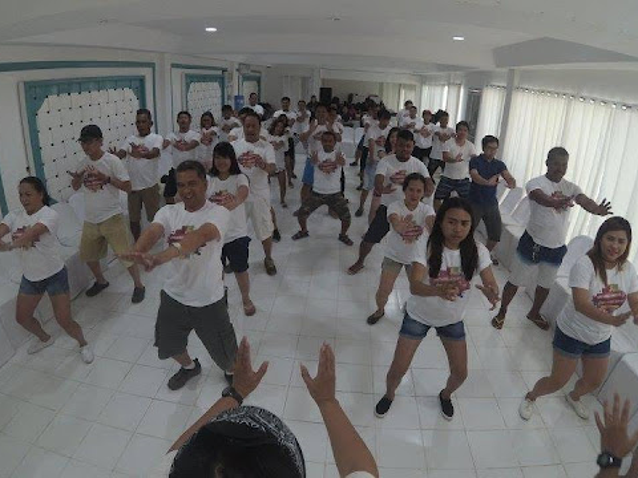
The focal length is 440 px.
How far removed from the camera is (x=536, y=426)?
10.5ft

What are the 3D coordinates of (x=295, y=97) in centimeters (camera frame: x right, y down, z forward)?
(-99, -597, 1847)

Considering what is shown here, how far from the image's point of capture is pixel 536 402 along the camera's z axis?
3410 millimetres

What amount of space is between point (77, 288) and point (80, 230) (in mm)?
781

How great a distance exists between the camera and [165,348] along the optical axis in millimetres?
3098

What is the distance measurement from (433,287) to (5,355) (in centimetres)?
350

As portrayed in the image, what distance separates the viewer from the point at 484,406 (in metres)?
3.37

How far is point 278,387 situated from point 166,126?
20.3 feet

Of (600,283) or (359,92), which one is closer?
(600,283)

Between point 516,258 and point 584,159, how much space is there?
65.9 inches

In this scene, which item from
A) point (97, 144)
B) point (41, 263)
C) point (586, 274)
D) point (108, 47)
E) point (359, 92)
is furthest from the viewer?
point (359, 92)

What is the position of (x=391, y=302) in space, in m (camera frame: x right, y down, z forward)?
(0.79, 0.69, 4.81)

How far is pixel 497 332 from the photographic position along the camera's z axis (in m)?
4.34

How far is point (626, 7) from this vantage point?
2.25 metres

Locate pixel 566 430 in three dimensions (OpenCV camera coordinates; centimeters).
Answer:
(177, 138, 318)

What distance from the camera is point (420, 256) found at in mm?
2804

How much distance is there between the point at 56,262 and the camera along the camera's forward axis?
3376 millimetres

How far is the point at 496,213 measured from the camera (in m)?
5.43

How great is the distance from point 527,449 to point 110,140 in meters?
6.31

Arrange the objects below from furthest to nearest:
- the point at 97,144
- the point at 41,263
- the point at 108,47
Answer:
the point at 108,47 → the point at 97,144 → the point at 41,263

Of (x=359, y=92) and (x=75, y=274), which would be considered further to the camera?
(x=359, y=92)

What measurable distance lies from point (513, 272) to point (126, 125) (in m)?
5.88

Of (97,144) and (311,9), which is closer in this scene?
(311,9)
